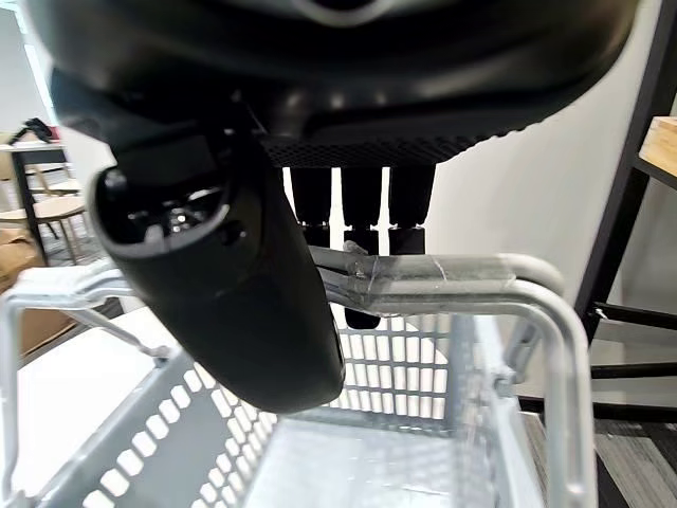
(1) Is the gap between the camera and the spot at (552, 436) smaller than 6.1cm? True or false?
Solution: False
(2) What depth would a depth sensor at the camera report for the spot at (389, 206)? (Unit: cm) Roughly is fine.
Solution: Roughly 13cm from the viewpoint.
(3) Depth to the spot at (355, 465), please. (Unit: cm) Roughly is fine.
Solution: It's 36cm away.
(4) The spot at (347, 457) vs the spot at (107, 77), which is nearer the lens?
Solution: The spot at (107, 77) is closest.
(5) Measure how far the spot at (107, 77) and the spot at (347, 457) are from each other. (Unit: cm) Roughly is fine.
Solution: I'd say 40cm.
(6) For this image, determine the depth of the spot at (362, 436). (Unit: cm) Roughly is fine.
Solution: 38cm or so.
